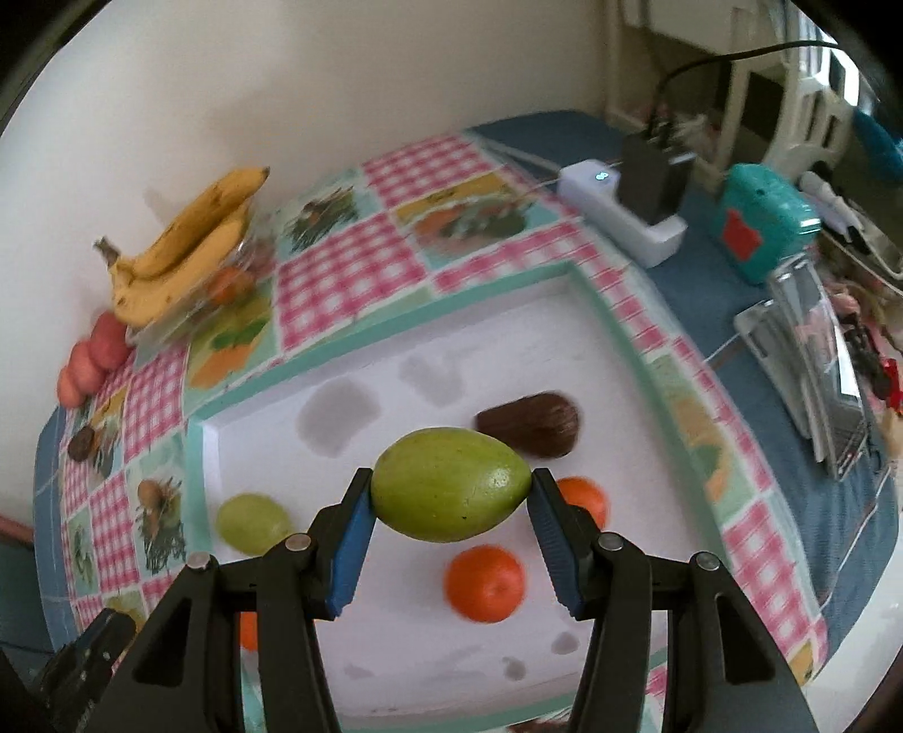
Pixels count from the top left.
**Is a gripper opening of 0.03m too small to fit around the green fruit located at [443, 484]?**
Yes

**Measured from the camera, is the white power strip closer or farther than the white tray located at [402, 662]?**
Farther

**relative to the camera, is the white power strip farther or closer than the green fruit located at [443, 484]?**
Farther

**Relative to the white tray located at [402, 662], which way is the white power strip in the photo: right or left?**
Right

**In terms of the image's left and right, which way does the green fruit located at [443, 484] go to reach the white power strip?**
Right

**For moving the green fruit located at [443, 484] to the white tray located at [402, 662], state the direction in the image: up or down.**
Down

